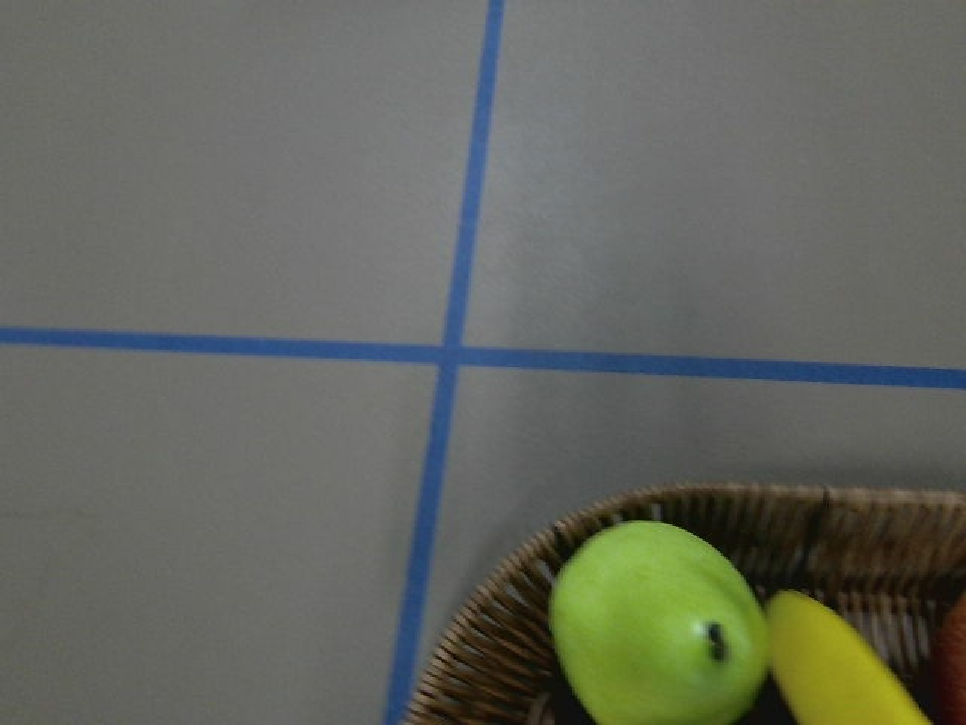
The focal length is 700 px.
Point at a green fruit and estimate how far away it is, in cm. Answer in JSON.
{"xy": [696, 660], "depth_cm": 19.1}
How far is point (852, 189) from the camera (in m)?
0.351
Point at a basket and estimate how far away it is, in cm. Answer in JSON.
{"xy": [877, 552], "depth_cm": 25.3}
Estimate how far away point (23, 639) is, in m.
0.283
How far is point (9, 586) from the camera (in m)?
0.291
